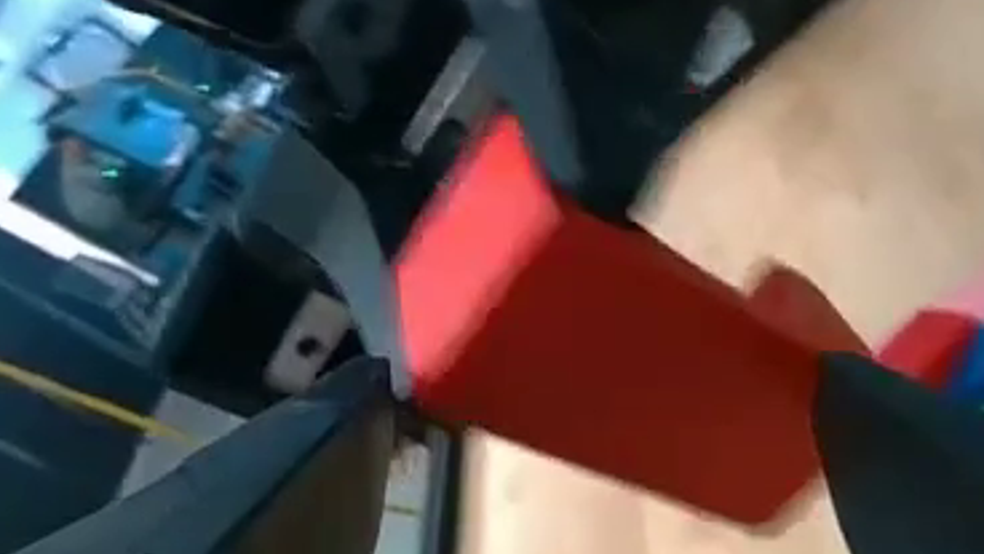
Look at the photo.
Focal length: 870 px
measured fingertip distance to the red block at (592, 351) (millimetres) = 10
